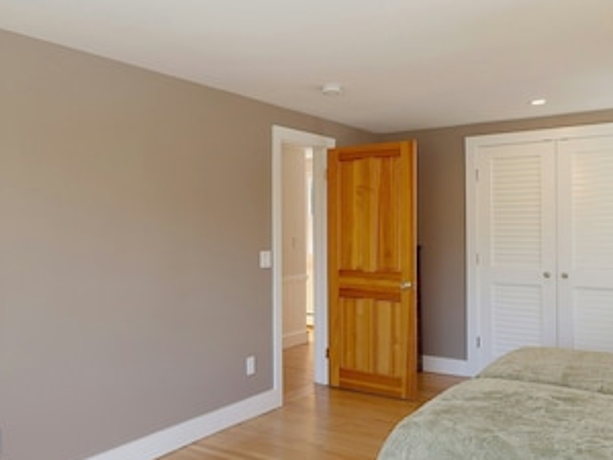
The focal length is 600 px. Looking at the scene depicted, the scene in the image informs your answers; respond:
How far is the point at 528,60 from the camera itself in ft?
11.9

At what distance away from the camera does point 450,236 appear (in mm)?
5848

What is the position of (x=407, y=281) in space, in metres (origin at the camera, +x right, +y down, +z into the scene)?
(0.75, 0.40, 4.89)

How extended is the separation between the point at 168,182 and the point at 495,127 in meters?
3.27

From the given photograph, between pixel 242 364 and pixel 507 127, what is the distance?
315cm

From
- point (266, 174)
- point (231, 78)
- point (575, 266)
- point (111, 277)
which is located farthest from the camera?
point (575, 266)

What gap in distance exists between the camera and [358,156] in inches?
200

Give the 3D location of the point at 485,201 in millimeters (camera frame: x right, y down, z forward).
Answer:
(1546, -256, 5684)

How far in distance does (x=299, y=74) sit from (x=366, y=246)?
181 cm

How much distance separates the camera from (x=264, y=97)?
431 centimetres

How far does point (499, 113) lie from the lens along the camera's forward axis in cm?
526

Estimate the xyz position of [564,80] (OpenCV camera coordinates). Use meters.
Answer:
(1.62, -0.96, 4.17)

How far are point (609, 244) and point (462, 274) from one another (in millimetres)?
1170

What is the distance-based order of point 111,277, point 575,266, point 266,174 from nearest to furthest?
1. point 111,277
2. point 266,174
3. point 575,266

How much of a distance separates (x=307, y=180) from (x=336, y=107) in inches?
112

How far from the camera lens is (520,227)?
554 centimetres

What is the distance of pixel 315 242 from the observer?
533cm

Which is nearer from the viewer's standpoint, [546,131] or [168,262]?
[168,262]

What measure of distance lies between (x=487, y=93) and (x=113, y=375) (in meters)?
3.18

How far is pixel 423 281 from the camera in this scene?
19.6ft

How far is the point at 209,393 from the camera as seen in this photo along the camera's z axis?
393cm

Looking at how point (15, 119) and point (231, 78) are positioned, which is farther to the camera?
point (231, 78)
